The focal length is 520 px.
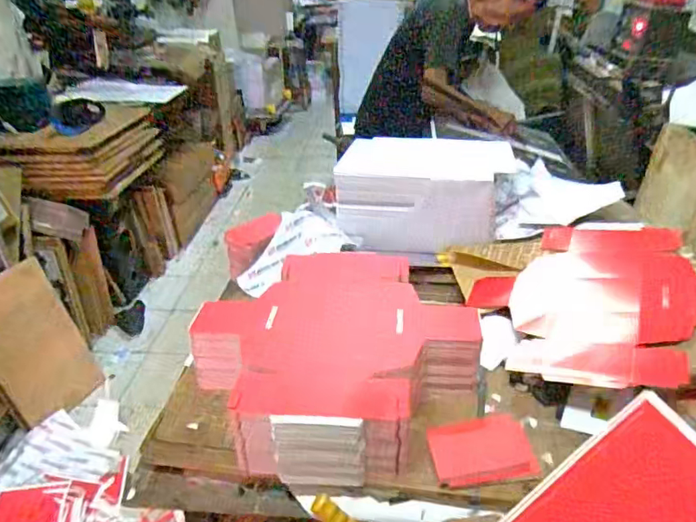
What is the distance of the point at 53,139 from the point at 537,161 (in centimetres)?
179.0

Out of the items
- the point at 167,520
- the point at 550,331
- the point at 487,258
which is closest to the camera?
the point at 550,331

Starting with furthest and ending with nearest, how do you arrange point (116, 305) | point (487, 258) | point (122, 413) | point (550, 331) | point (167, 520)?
point (116, 305), point (122, 413), point (167, 520), point (487, 258), point (550, 331)

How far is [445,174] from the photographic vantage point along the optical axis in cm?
121.3

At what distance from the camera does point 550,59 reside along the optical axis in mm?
2094

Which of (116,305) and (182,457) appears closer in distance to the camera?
(182,457)

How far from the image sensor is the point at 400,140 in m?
1.412

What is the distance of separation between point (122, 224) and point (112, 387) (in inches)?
29.04

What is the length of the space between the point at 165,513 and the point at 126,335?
98.7 cm

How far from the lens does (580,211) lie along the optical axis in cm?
118.8

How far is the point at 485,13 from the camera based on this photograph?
6.931 ft

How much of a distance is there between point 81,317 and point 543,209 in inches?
72.10

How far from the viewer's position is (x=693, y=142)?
1.070 m

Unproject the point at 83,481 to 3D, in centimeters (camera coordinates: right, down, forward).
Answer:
(-83.6, 69.9, 167.2)

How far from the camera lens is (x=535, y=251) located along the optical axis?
112.9 cm

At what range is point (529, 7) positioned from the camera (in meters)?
2.049

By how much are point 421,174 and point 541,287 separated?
1.265 ft

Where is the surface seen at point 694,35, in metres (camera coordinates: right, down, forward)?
(1.026, -0.665, 1.507)

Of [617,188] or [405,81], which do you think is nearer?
[617,188]

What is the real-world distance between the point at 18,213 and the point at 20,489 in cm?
92.0

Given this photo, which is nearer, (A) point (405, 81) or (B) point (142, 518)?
(B) point (142, 518)

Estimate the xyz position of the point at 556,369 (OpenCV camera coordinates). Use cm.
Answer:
(36.4, 19.0, 89.7)

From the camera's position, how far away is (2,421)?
1.730 meters
